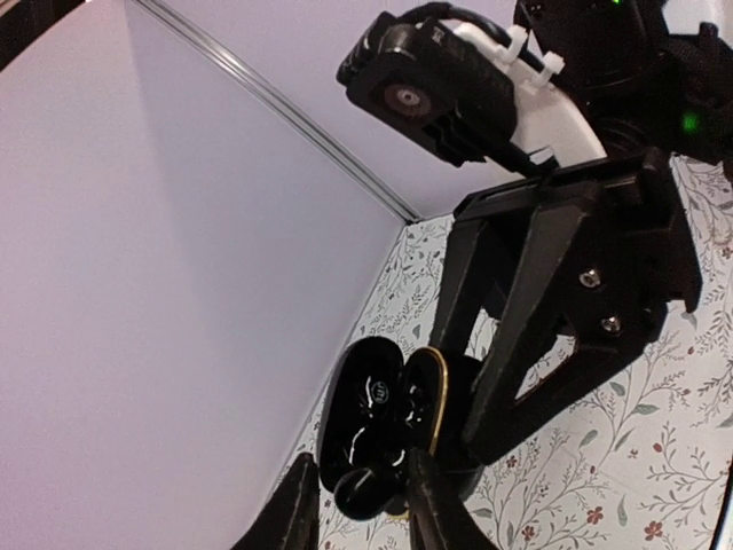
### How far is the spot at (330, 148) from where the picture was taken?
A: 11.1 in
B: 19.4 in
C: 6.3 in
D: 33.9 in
D

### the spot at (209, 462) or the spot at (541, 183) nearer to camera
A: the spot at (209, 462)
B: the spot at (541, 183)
B

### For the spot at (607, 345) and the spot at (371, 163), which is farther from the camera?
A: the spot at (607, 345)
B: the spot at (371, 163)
B

